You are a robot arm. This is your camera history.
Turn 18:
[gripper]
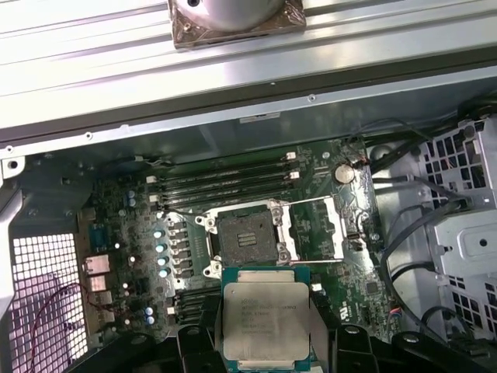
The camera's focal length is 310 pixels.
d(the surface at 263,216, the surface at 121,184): 15.8 cm
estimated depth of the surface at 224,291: 15.4 cm
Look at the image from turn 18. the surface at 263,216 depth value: 32.6 cm
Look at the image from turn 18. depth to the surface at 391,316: 31.6 cm
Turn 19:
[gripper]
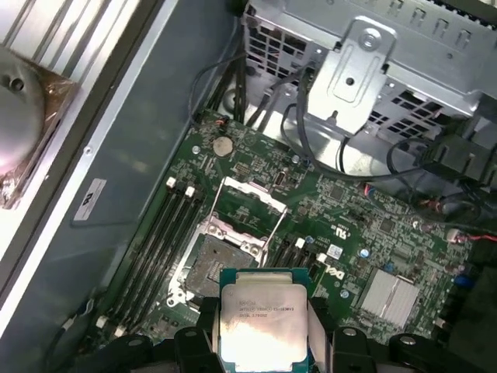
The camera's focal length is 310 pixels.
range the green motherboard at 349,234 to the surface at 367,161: 8.0 cm
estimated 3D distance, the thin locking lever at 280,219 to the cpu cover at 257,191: 3.5 cm
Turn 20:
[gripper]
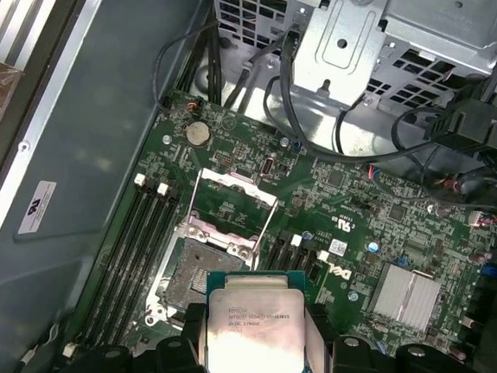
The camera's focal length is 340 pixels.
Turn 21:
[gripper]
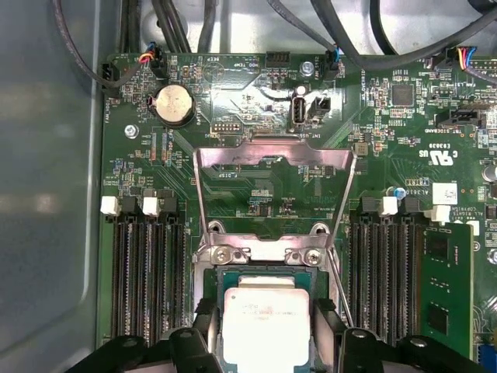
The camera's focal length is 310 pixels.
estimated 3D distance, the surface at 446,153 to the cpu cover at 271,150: 9.4 cm
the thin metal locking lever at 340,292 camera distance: 15.9 cm
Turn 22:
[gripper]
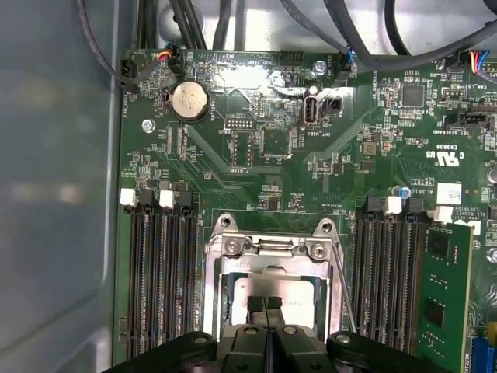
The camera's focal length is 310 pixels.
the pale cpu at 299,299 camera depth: 16.4 cm
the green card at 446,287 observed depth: 14.5 cm
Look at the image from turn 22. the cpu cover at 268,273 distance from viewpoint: 16.5 cm
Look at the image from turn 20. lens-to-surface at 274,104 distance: 31.0 cm
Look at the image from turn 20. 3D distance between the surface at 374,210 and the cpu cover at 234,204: 11.8 cm
